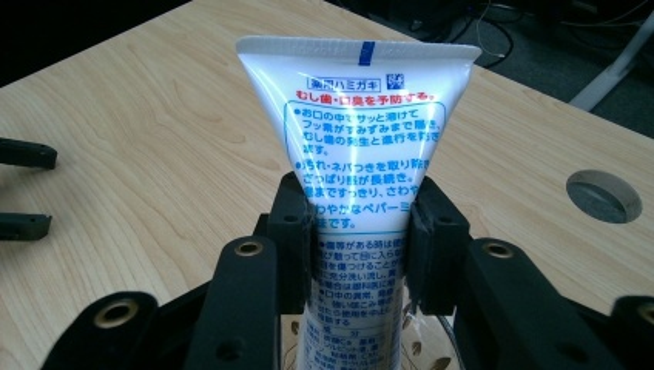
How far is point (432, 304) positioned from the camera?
3.14 inches

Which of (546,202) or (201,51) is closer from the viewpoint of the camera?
(546,202)

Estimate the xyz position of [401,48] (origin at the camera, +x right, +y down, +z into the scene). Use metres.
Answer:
(0.018, -0.033, 0.080)

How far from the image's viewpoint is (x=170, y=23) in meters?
0.461

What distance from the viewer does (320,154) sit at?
85 mm

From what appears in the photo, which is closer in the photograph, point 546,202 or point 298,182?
point 298,182

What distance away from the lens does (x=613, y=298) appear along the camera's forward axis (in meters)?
0.210

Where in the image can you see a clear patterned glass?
(421, 350)

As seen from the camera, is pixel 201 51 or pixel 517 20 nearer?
pixel 201 51

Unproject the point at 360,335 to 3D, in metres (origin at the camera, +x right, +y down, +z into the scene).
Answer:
(0.009, 0.040, 0.090)

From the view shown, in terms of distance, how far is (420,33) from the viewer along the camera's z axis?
1.492 meters

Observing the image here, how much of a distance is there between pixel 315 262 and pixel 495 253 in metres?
0.043

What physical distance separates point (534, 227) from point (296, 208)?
0.227 m

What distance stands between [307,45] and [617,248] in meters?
0.263

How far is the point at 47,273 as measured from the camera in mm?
248

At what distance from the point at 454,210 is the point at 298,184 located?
42 mm

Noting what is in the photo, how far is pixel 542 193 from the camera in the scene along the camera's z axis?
0.258 meters

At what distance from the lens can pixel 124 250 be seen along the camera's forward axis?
0.256 meters

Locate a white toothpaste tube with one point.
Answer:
(363, 154)
